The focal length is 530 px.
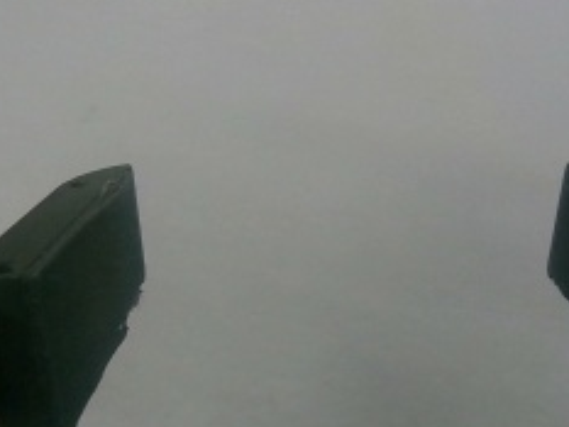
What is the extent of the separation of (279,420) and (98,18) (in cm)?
16.9

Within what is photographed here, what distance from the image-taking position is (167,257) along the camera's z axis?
0.157m

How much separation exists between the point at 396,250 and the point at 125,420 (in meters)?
0.087

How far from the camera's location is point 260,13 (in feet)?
0.704

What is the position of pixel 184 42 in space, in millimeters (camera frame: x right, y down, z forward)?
(-39, -66, 205)

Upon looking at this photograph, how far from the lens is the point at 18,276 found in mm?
66

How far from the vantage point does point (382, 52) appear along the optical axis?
0.203 metres

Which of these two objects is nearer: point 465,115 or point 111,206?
point 111,206

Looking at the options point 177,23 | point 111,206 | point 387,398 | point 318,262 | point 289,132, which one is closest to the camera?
point 111,206

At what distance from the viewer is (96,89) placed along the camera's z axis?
19.2 centimetres

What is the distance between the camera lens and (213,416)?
0.134 meters

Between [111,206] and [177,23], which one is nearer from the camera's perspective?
[111,206]

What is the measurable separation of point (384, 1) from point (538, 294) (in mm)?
136

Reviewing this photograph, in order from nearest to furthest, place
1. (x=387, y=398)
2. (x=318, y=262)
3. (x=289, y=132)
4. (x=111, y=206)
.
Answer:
(x=111, y=206), (x=387, y=398), (x=318, y=262), (x=289, y=132)

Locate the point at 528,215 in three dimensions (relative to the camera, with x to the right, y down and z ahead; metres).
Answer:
(0.077, 0.001, 0.164)

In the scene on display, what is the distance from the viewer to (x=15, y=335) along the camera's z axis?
68 millimetres

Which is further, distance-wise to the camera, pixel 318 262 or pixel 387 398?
pixel 318 262

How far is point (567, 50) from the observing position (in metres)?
0.204

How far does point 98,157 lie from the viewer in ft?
0.578

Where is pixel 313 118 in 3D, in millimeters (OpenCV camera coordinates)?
(10, -33, 185)

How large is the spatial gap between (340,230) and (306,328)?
33 mm

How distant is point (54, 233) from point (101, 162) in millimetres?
104

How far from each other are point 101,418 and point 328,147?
0.342 feet
